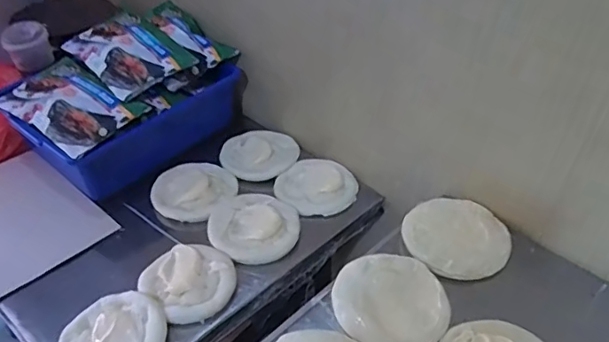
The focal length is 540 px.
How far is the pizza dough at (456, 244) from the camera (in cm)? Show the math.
Edge pixels: (402, 239), (511, 239)
Real size ≈ 15.7 cm
Size in pixels = 511 - 402 = 109 px
Distance = focal length * real size / size in pixels = 540 * 15.7 / 109 = 77.8 cm
